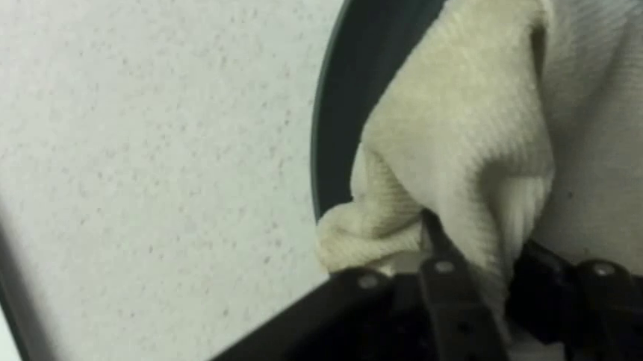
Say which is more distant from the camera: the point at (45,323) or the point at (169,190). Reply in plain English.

From the camera's viewpoint, the farther of the point at (45,323) and the point at (169,190) is the point at (45,323).

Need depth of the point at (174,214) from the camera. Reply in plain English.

The point at (174,214) sits 27 centimeters from the camera.

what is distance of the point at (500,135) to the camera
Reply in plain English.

The point at (500,135) has a depth from the camera of 14 centimeters.

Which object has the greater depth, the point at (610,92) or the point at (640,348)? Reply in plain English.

Comparing the point at (610,92) with the point at (640,348), the object at greater depth is the point at (610,92).

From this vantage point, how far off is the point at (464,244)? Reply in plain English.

In camera coordinates, the point at (464,244) has a depth of 14 centimeters.

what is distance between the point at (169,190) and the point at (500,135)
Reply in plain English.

From the point at (169,190) to the point at (500,135) it is 18 centimeters.

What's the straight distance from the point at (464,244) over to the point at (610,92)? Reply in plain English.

The distance separating the point at (464,244) and the point at (610,92) is roughly 7 centimeters.

